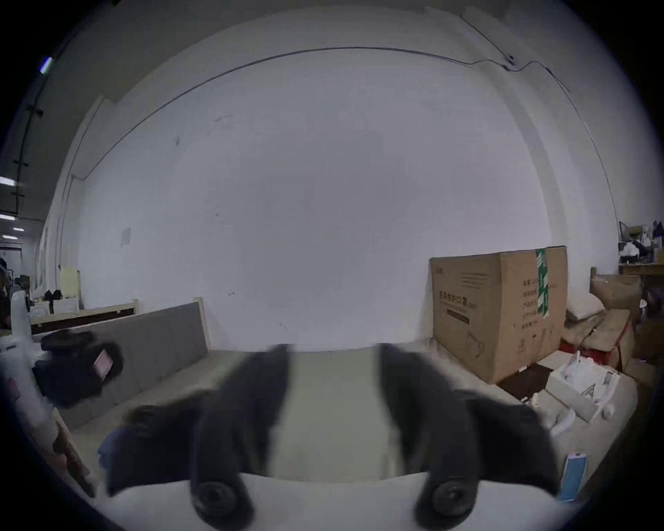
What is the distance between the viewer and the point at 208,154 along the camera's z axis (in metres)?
1.190

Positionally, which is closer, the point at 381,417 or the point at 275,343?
the point at 381,417

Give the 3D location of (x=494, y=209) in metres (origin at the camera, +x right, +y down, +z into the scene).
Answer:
(1.167, -0.405, 1.062)

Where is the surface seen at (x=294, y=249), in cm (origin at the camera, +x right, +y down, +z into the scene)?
(-22.5, -10.0, 115.1)

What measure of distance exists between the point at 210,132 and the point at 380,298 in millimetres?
1861

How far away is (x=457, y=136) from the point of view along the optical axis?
107.5cm

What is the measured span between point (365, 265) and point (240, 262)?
0.778m

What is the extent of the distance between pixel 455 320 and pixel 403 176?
90.4 centimetres

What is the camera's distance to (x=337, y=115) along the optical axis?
1146 millimetres

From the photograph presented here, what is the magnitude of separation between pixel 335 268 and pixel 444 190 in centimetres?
88.4

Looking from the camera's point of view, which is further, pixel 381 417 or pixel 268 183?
pixel 268 183

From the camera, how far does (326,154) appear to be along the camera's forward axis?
1.148 metres

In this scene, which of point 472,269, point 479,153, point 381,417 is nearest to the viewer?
point 381,417

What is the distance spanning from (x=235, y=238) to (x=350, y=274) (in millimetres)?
766

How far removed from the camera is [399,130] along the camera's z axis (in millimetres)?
1116

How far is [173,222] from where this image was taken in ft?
3.937

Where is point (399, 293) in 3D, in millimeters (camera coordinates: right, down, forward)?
(400, 165, 1118)

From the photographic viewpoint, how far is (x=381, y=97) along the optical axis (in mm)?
1123

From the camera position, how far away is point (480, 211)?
107.5 cm

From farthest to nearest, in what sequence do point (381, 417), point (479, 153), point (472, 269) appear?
point (479, 153) > point (472, 269) > point (381, 417)

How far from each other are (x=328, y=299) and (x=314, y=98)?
1.510 metres

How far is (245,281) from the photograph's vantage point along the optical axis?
116.3 centimetres

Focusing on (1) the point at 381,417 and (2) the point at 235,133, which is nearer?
(1) the point at 381,417
